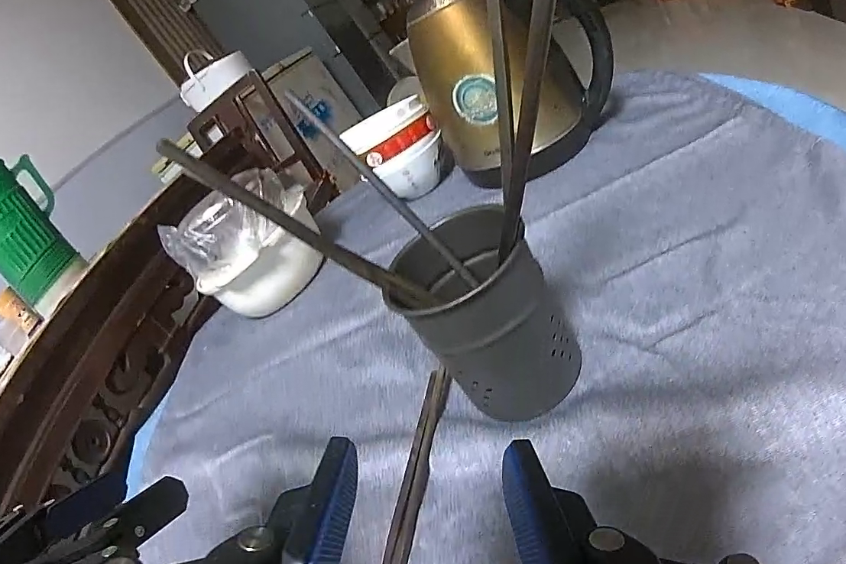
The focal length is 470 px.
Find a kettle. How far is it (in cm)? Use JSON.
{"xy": [448, 20], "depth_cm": 37.0}
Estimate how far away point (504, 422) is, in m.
0.266
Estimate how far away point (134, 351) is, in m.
0.586
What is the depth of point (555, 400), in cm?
25.3
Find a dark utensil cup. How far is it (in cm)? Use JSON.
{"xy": [503, 337], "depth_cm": 21.9}
